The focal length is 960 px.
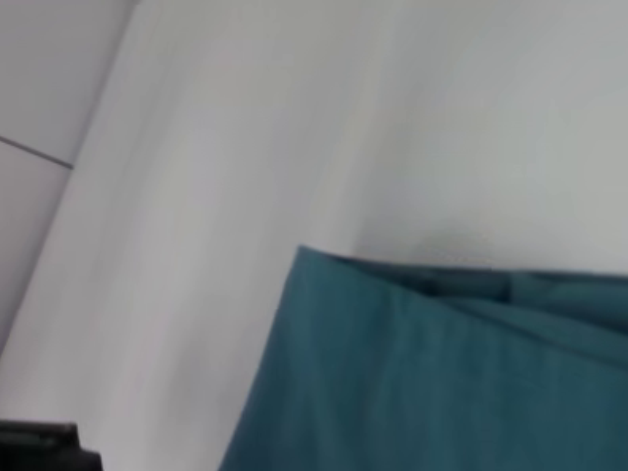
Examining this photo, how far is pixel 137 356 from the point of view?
2.029 ft

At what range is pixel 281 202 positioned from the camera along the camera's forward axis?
52.2cm

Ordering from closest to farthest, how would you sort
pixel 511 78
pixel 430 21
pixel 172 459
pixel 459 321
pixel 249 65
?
pixel 459 321
pixel 511 78
pixel 430 21
pixel 172 459
pixel 249 65

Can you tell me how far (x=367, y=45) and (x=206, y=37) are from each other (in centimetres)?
25.0

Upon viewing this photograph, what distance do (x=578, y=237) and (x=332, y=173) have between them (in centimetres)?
18.4

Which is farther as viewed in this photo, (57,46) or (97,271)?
(57,46)

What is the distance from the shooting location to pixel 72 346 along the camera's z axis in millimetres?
729

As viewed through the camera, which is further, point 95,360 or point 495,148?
point 95,360

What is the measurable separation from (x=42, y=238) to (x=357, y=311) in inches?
22.95

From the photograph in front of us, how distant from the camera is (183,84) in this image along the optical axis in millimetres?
729

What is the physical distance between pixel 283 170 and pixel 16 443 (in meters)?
0.209

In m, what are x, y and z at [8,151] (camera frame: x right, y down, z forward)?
(-0.270, -0.076, 0.887)

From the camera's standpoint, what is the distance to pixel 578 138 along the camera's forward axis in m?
0.339

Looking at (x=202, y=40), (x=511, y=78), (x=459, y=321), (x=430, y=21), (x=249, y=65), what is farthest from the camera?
(x=202, y=40)

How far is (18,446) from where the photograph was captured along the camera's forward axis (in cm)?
38.7

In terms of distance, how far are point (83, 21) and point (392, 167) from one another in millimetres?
564

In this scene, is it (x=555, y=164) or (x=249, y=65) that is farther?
(x=249, y=65)

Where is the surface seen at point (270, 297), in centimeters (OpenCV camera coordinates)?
(-2.2, 3.1, 49.6)

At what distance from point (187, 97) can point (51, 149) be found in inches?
9.62

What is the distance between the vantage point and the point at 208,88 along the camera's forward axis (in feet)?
2.233

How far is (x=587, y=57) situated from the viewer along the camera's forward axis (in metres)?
0.349

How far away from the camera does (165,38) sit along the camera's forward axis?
80.4cm

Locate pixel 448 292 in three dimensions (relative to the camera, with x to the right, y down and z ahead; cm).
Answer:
(5.0, 2.2, 35.9)
